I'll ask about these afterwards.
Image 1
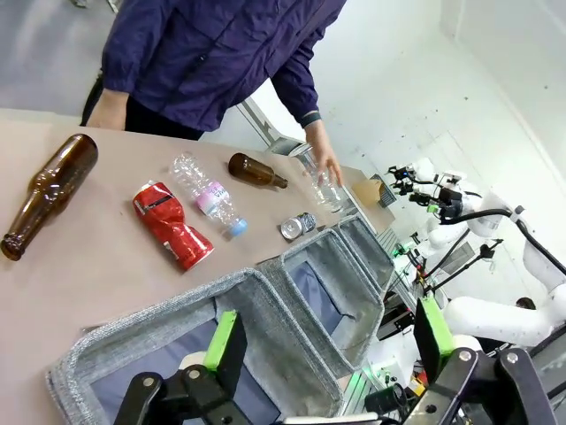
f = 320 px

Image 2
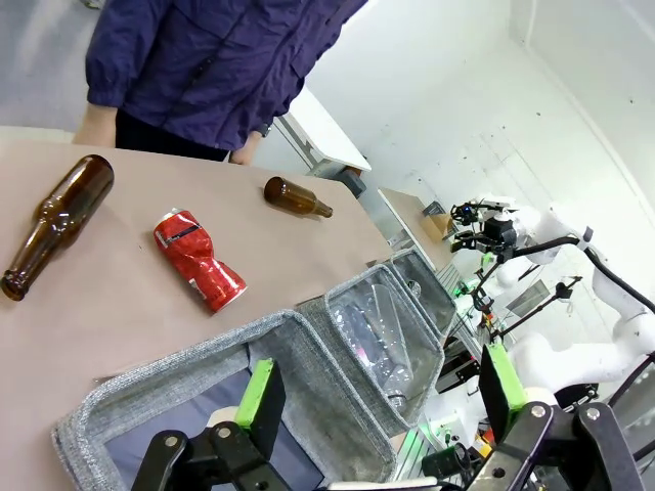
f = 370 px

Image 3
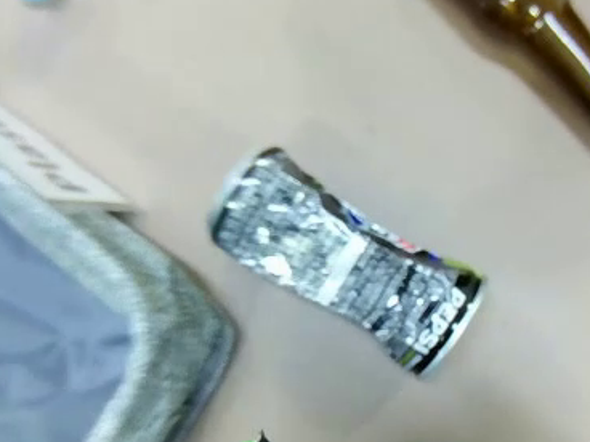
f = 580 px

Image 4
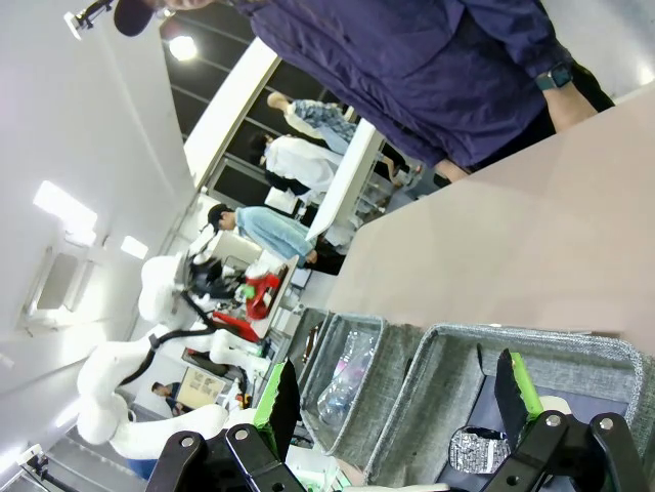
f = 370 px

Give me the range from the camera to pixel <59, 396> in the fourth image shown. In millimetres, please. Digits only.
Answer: 3160
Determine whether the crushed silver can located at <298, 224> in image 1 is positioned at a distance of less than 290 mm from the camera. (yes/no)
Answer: no
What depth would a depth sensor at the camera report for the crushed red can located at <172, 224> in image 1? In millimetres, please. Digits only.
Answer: 403
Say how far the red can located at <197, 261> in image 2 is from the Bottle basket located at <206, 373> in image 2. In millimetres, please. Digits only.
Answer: 128
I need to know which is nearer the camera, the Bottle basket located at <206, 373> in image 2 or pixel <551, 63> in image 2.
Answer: Bottle basket located at <206, 373> in image 2
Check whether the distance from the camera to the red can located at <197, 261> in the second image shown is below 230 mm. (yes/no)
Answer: no
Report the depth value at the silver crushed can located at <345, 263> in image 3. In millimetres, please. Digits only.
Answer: 221
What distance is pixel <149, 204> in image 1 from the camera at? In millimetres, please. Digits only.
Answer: 397
